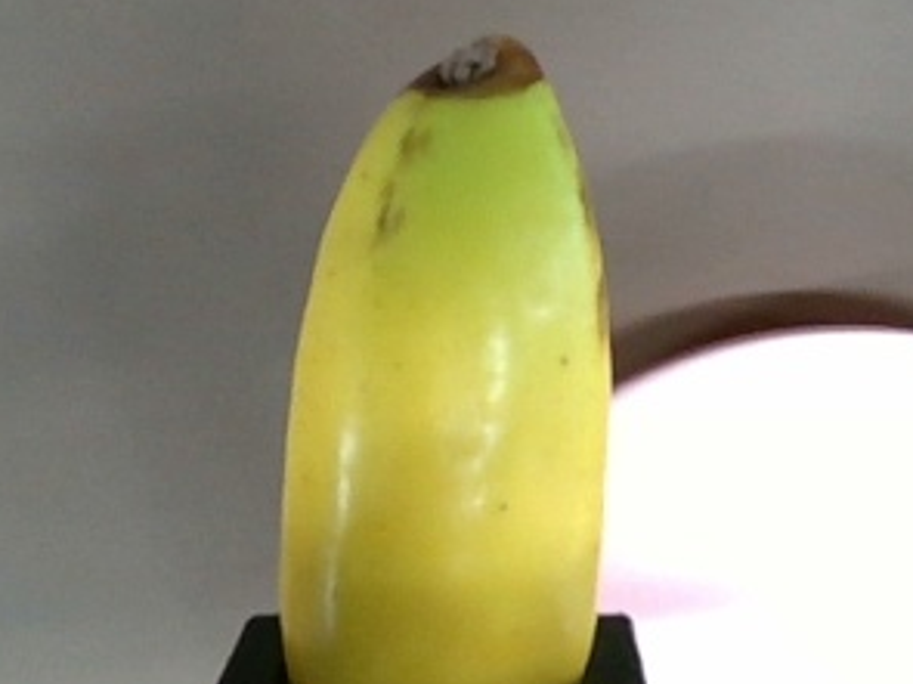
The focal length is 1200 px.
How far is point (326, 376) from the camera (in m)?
0.13
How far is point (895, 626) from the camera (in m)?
0.33
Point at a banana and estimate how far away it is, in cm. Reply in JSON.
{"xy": [453, 382], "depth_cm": 12.7}
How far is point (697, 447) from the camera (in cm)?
30.8
